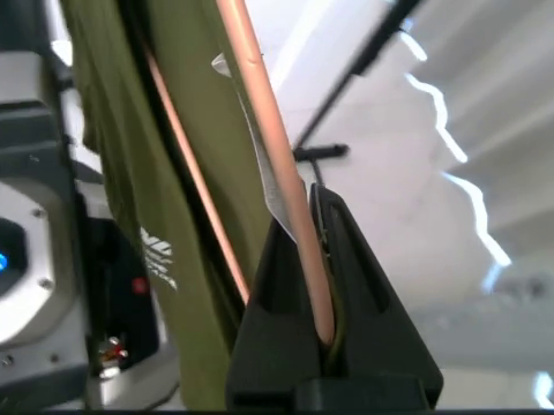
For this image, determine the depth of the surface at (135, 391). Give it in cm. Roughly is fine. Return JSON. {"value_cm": 69}
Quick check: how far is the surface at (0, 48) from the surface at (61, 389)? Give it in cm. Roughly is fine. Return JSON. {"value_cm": 30}
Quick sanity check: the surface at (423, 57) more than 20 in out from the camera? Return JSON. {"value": true}
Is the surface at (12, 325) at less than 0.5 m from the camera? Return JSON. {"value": true}
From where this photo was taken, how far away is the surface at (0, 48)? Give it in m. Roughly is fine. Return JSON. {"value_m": 0.33}
